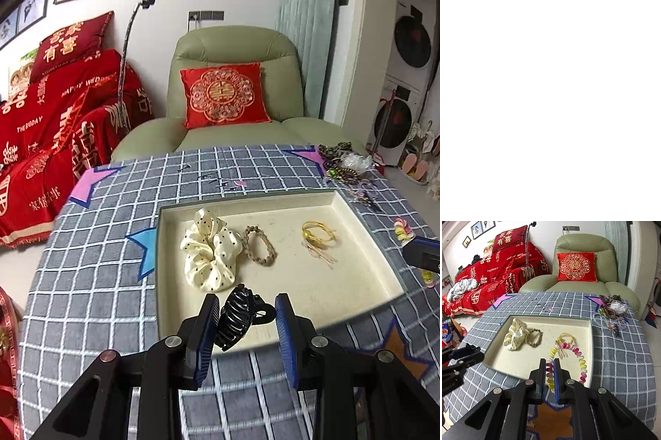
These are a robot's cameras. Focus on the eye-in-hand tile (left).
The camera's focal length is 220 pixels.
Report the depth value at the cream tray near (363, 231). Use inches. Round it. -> roughly 12 inches
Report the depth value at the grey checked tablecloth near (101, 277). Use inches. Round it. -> roughly 10 inches
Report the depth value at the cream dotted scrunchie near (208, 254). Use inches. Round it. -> roughly 10 inches
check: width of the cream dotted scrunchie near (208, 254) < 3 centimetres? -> no
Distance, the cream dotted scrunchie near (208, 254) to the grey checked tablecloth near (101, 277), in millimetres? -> roughly 157 millimetres
